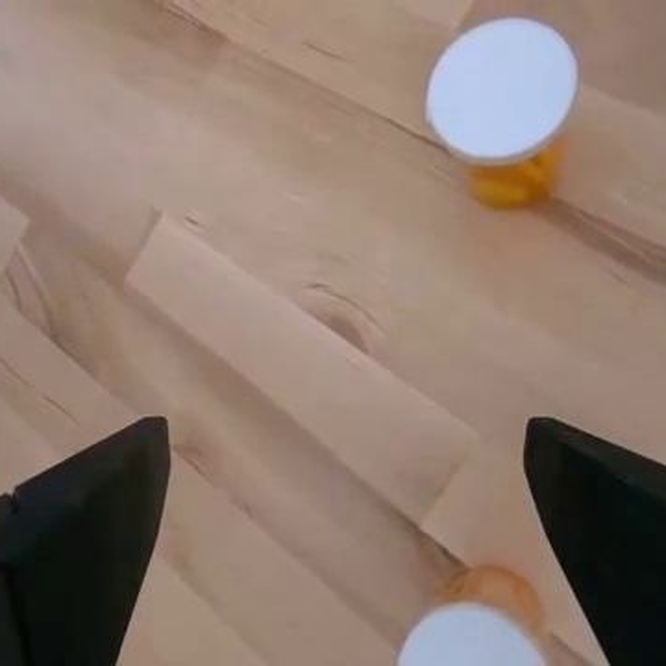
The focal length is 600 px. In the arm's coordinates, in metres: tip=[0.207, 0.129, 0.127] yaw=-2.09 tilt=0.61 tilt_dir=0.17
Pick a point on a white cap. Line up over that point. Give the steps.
White cap: at (505, 73)
Going straight down, the gripper lands at: (470, 413)
Error right in the picture: about 0.022 m
Error up in the picture: about 0.107 m
Picture right, in the arm's axes = (cos(yaw), sin(yaw)) = (cos(-2.09), sin(-2.09)) = (-0.496, -0.868)
Picture up, in the arm's axes = (-sin(yaw), cos(yaw)) = (0.868, -0.496)
Move = error right * picture right + error up * picture up = 0.022 * (-0.496, -0.868) + 0.107 * (0.868, -0.496) = (0.082, -0.072) m
New position = tip + move = (0.207, 0.129) + (0.082, -0.072) = (0.289, 0.057) m
Length of the move = sqrt(0.082^2 + (-0.072)^2) = 0.109 m
Lined up to begin with (within 0.02 m)? 0.109 >= 0.02, so no
